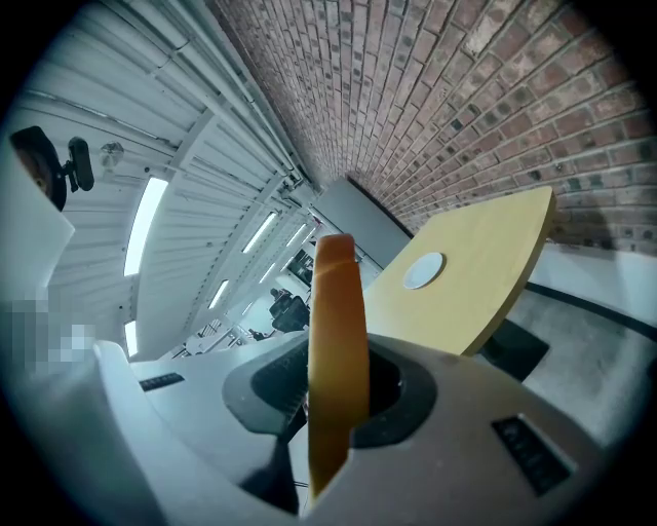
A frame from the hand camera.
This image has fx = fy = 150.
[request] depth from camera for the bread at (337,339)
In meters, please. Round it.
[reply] Approximately 0.07 m.
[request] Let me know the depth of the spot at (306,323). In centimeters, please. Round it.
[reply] Approximately 207 cm.
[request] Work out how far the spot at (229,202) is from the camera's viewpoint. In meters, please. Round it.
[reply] Approximately 2.53 m.
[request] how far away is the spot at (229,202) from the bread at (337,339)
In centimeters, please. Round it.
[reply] Approximately 329 cm.
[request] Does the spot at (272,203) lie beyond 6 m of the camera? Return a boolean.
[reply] False
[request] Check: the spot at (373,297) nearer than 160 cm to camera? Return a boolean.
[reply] True
